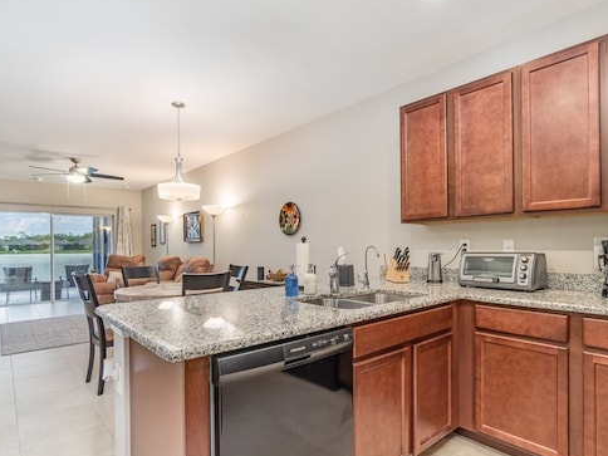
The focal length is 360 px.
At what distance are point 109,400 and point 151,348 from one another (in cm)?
221

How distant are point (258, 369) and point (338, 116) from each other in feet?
10.7

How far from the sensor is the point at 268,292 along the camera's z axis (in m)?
2.36

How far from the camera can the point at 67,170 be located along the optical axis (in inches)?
261

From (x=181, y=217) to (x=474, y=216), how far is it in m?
6.16

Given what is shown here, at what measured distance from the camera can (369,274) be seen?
3503 millimetres

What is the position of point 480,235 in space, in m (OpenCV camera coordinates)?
(1.34, 0.06, 2.74)

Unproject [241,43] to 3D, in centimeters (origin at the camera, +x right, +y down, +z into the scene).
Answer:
(-44, -131, 265)

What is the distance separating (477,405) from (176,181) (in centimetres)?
368

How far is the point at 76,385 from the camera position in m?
3.18

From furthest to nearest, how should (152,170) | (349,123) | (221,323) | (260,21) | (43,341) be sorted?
1. (152,170)
2. (43,341)
3. (349,123)
4. (260,21)
5. (221,323)

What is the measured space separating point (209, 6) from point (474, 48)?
1887 millimetres

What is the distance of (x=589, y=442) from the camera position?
1693 millimetres

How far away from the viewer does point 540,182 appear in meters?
2.17

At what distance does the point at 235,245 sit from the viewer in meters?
5.73

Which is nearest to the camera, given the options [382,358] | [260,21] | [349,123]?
[382,358]

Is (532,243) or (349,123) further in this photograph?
(349,123)

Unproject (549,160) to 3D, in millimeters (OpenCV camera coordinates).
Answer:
(1453, -398, 2140)

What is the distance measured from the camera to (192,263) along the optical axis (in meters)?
6.22

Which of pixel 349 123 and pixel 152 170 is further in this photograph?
pixel 152 170

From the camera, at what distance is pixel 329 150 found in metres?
4.07

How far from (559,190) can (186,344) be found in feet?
7.11
